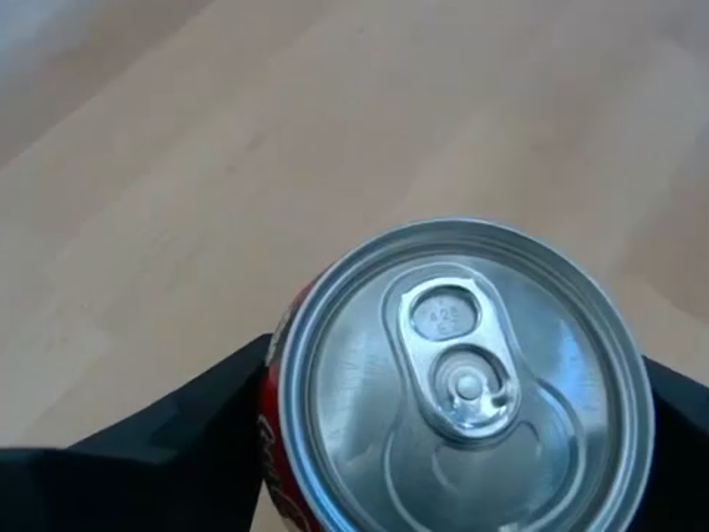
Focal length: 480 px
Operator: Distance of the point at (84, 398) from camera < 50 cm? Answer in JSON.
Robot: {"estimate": true}
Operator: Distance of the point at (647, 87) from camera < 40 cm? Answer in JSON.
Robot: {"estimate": true}
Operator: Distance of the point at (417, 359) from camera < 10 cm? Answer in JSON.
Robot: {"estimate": true}
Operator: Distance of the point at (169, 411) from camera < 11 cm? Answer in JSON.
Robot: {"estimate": true}
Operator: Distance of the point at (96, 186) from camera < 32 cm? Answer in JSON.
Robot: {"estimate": true}
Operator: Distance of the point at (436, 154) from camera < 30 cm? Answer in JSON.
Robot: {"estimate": true}
